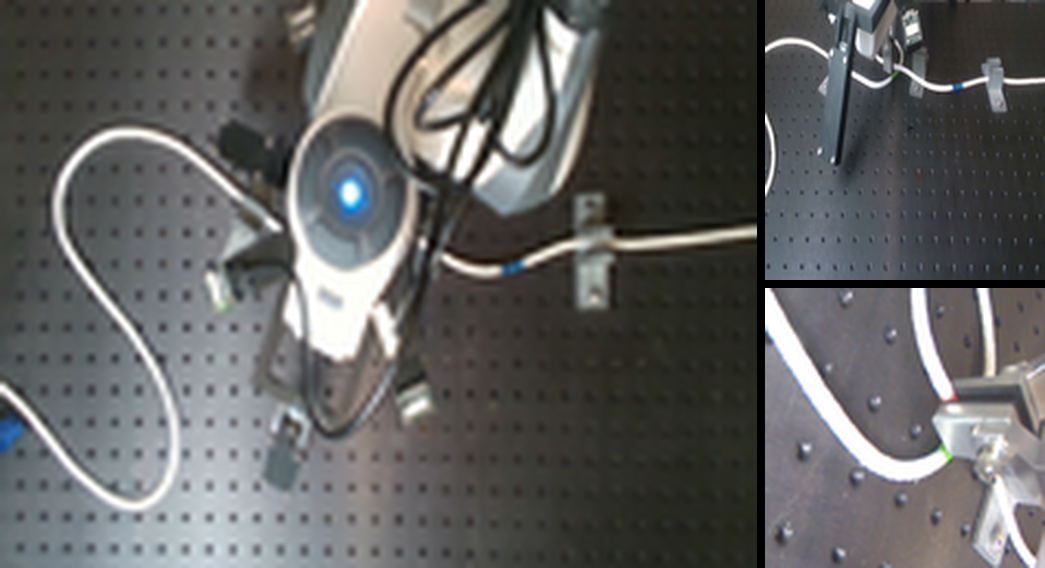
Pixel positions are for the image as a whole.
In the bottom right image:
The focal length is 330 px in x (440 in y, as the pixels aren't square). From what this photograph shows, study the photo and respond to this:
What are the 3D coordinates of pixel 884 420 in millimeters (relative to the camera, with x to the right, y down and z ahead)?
(-9, -3, 141)

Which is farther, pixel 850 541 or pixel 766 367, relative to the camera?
pixel 850 541

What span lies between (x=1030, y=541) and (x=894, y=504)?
134 millimetres

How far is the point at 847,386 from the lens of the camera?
0.129 meters

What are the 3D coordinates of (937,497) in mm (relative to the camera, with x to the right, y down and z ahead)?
(16, 26, 161)

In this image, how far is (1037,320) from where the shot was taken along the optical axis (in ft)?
0.777

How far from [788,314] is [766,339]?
1.1cm

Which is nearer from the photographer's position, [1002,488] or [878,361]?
[878,361]

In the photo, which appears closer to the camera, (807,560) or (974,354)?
(807,560)

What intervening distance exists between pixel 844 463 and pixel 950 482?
0.063m

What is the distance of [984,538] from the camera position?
183 millimetres

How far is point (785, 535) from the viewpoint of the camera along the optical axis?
0.366 ft

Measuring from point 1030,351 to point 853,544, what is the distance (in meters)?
0.169

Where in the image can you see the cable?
[825,404]

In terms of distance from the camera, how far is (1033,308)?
9.22 inches

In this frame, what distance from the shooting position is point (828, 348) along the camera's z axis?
12.3 centimetres

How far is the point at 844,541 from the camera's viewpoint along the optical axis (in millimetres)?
127

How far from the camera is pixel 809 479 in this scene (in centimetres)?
11.8
